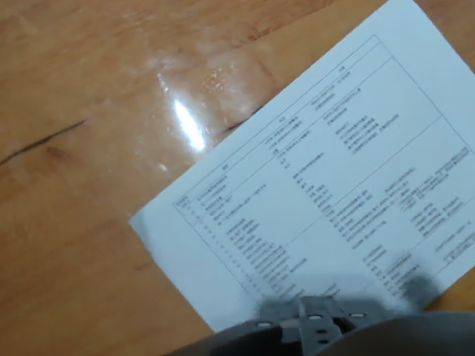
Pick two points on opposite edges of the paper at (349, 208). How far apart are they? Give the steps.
Actual size ≈ 21.0 cm
Edges: (263, 106), (428, 302)
Apparent size = √((428 − 263)² + (302 − 106)²) = 256 px
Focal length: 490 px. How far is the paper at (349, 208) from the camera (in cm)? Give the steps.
Distance from the camera = focal length × actual size ÷ apparent size = 490 × 21.0 ÷ 256 = 40.2 cm
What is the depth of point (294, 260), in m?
0.40
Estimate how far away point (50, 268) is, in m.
0.40
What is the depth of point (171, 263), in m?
0.40
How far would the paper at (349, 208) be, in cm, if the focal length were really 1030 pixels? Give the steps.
Distance from the camera = focal length × actual size ÷ apparent size = 1030 × 21.0 ÷ 256 = 84.5 cm
